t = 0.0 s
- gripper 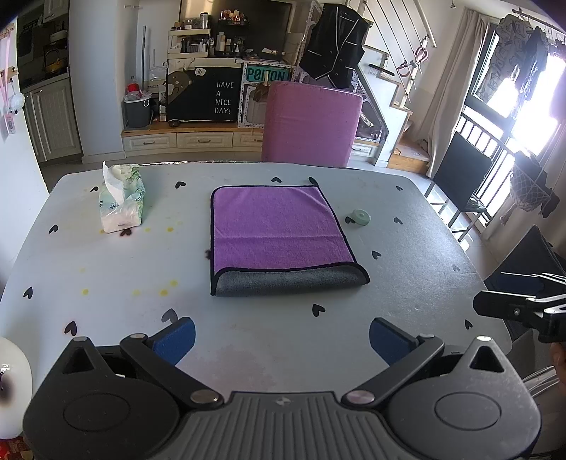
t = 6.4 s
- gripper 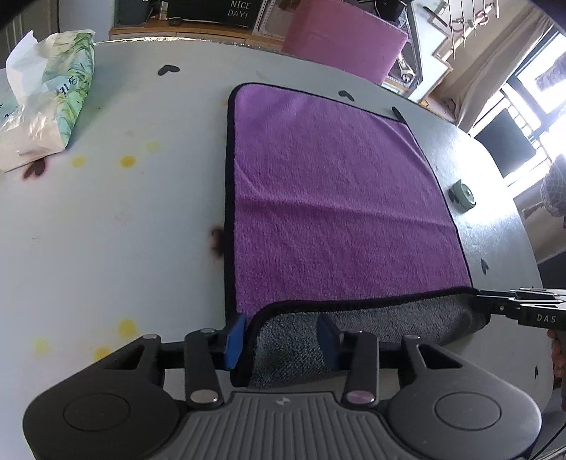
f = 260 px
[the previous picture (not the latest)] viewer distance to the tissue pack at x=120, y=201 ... 18in
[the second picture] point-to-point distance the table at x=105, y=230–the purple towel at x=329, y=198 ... 8in
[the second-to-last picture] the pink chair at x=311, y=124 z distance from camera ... 74in
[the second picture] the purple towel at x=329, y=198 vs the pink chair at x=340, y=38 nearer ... the purple towel
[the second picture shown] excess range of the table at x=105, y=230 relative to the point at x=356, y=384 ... 4in
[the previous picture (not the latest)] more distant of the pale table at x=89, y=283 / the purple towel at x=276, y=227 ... the purple towel
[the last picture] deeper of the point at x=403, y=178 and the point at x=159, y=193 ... the point at x=403, y=178
